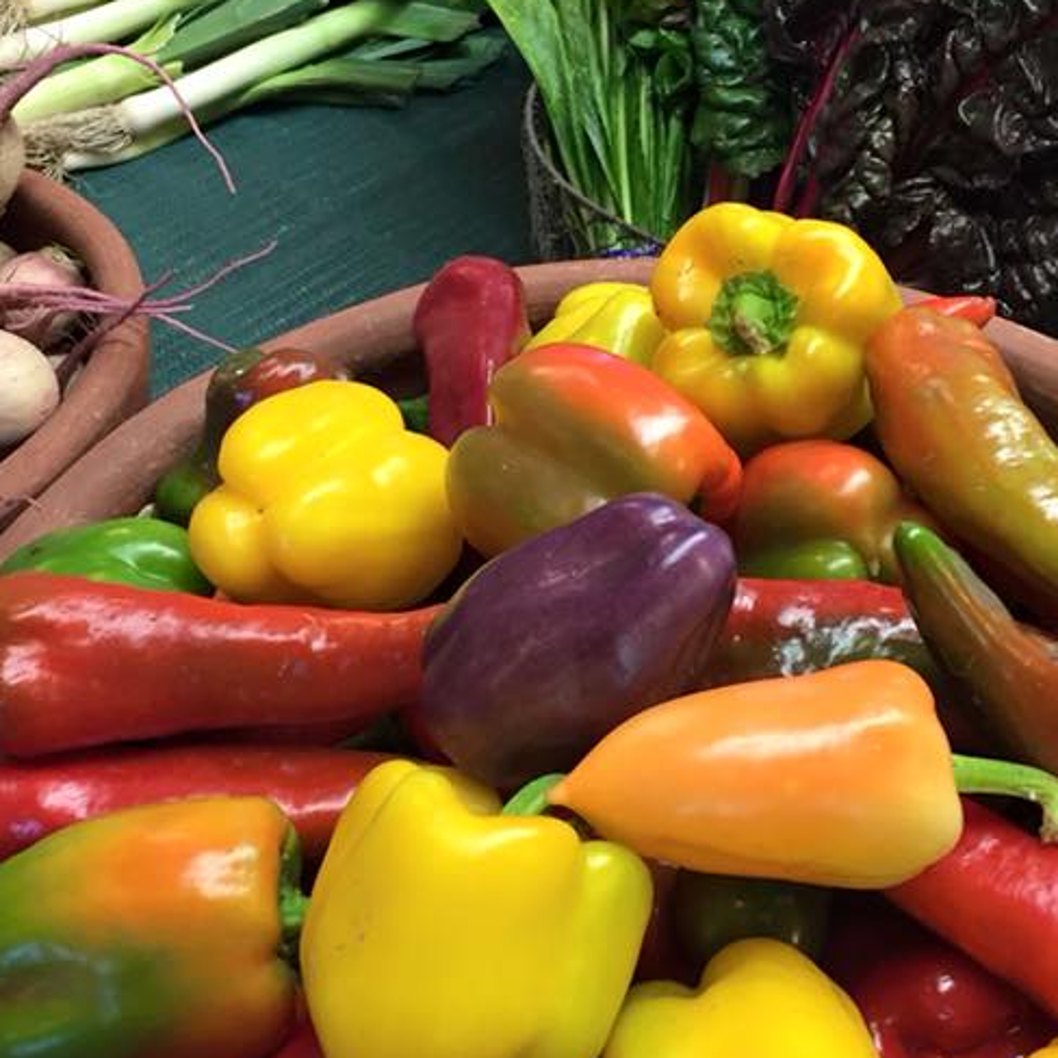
* **length (the purple bell pepper at (573, 638)):** 93 millimetres
* **the long red pepper at (165, 666) camera distance:** 651 millimetres
* **the purple bell pepper at (573, 638) distance to camera:** 588 millimetres
